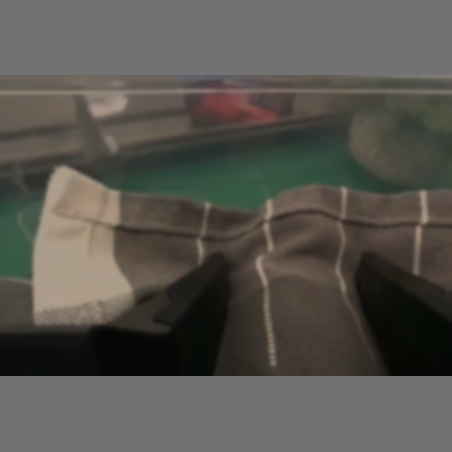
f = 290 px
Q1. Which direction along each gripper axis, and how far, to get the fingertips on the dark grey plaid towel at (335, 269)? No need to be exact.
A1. 16 mm to the right, 1 mm down, 0 mm forward.

